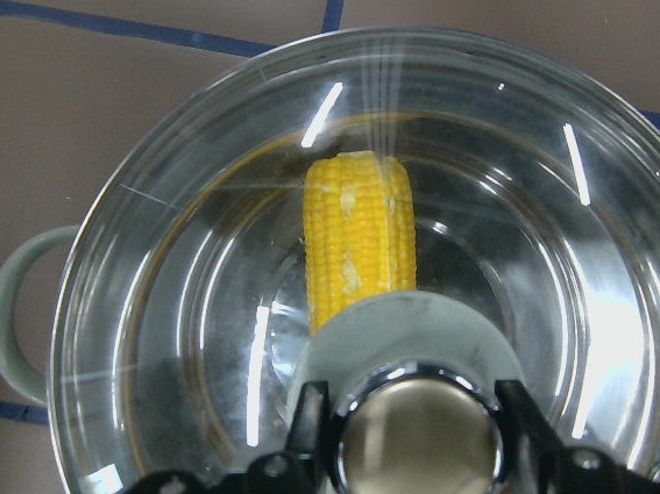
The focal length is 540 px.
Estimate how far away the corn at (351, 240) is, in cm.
23.8
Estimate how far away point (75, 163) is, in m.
0.318
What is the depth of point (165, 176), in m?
0.199
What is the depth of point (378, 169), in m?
0.229
